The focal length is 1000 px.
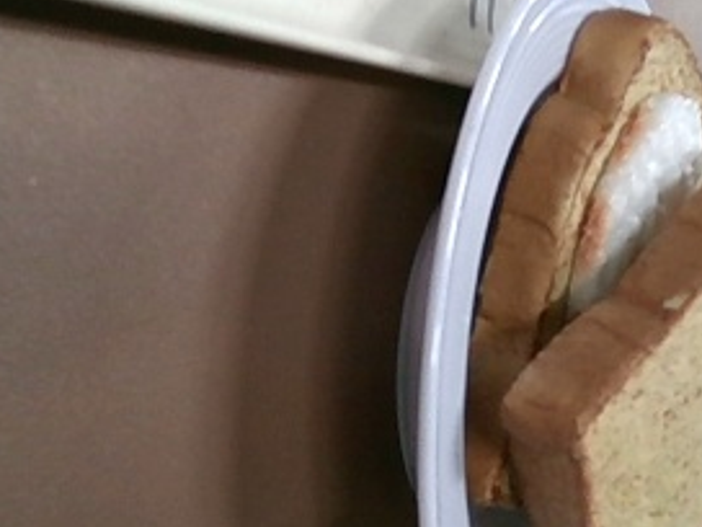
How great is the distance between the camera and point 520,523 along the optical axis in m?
0.256

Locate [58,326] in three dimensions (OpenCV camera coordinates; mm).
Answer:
(-43, 10, 153)

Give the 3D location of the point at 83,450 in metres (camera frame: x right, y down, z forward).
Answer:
(-0.041, 0.029, 0.158)

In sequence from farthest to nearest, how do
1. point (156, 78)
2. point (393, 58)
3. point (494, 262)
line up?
point (494, 262) → point (393, 58) → point (156, 78)

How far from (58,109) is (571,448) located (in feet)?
0.385

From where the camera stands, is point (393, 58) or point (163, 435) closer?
point (163, 435)

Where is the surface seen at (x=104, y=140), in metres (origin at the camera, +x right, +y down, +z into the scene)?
(-0.037, -0.018, 0.161)

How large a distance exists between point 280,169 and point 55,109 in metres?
0.056

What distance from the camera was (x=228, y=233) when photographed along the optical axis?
0.187 meters

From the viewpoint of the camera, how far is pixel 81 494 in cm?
15.8

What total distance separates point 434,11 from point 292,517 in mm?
128

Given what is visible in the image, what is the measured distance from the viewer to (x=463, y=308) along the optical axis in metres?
0.204

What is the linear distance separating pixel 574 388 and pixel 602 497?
3.1 centimetres

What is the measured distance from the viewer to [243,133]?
190mm

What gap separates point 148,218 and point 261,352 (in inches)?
1.59

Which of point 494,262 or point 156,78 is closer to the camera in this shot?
point 156,78

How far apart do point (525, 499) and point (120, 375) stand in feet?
0.343

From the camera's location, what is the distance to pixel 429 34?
251 mm

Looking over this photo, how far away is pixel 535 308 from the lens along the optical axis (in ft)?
0.777

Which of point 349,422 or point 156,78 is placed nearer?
point 156,78

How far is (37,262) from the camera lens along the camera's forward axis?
5.89 inches

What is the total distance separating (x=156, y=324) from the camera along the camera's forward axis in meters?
0.171

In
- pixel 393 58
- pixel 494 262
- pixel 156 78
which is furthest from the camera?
pixel 494 262
